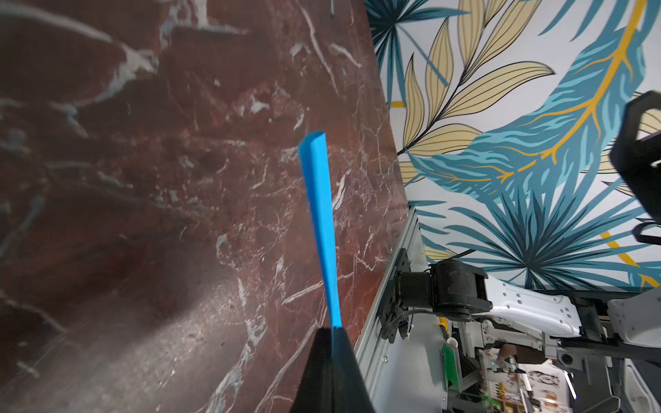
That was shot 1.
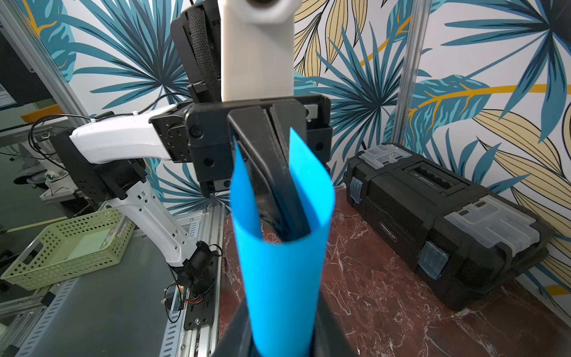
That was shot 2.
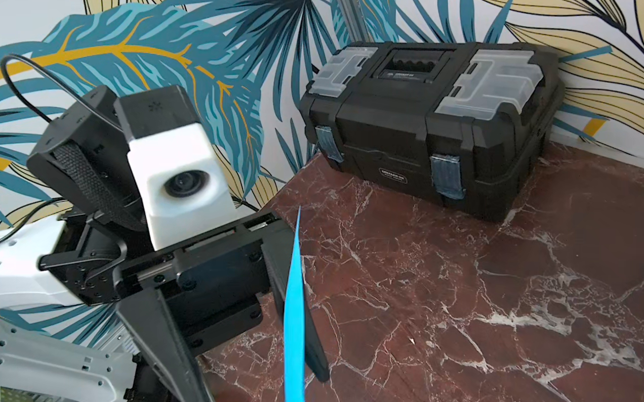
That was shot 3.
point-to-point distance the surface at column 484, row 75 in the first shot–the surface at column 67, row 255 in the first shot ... 72.1 centimeters
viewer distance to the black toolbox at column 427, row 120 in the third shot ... 49.2 centimeters
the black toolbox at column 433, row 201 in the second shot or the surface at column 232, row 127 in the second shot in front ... The surface at column 232, row 127 in the second shot
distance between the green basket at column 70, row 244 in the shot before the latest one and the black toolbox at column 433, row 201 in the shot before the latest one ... 119.8 centimeters
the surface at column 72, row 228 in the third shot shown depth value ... 28.8 centimeters
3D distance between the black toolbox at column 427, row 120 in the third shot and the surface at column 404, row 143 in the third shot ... 5.6 centimeters
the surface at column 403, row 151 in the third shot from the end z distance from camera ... 69.0 centimeters
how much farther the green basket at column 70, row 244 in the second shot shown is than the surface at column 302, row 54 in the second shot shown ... 16.5 centimeters
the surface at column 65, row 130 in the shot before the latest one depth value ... 29.8 centimeters
